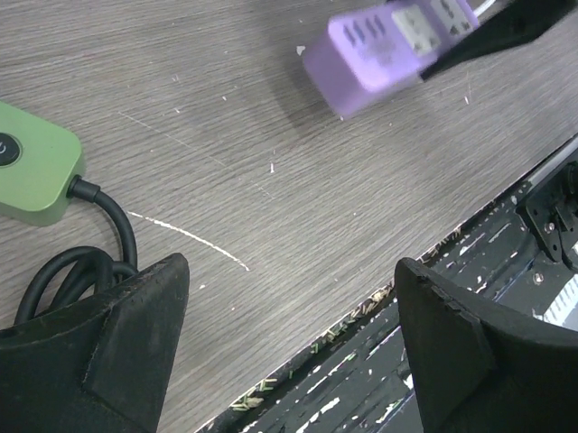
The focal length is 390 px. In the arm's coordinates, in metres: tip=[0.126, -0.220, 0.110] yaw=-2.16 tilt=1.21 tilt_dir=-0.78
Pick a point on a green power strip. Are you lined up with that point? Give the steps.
Green power strip: at (5, 166)
Where the gripper would land, going straight down: (217, 291)
Offset right in the picture ≈ -0.111 m
Offset up in the picture ≈ 0.049 m
Picture right, in the arm's axes = (cos(yaw), sin(yaw)) = (cos(-2.16), sin(-2.16)) = (-0.556, -0.831)
Picture up, in the arm's axes = (-sin(yaw), cos(yaw)) = (0.831, -0.556)
Move = offset right × picture right + offset up × picture up = -0.111 × (-0.556, -0.831) + 0.049 × (0.831, -0.556) = (0.102, 0.065) m
Goal = tip + move = (0.126, -0.220) + (0.102, 0.065) = (0.228, -0.155) m
Length of the move = √(0.102² + 0.065²) = 0.121 m
Lined up (within 0.02 m)? 0.121 ≥ 0.02, so no
